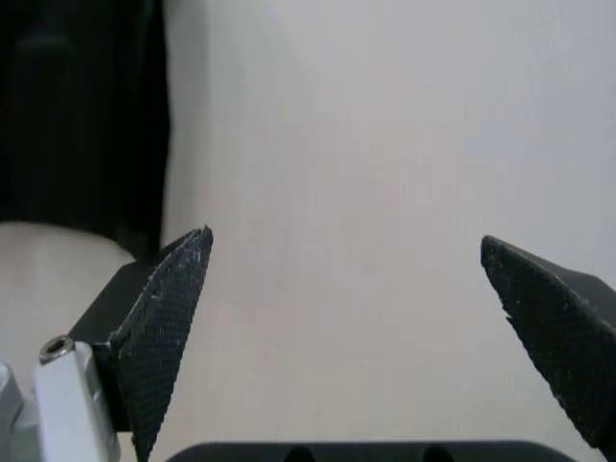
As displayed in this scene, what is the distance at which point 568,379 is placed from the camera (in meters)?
0.081

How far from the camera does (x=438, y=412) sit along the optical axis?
0.464m

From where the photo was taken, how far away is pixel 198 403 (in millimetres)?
439

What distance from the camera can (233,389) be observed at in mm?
439

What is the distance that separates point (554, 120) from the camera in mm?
417

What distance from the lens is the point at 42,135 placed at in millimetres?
373

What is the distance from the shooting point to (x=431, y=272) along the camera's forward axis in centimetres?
43.5

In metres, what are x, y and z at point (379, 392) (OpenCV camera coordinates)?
(0.110, 0.173, 0.453)

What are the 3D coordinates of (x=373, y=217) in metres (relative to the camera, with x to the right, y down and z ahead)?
(0.094, -0.018, 0.421)

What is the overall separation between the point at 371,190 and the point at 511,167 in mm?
198

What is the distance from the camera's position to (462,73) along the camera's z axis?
0.402m

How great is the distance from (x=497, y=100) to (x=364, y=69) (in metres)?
0.183

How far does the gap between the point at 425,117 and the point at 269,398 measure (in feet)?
1.185

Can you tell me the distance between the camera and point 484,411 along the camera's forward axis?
46.9 cm

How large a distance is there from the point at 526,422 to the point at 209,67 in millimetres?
603

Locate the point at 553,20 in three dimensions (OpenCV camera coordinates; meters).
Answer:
(0.326, -0.210, 0.399)

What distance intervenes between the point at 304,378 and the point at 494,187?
0.332m

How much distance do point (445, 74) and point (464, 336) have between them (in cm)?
27.7
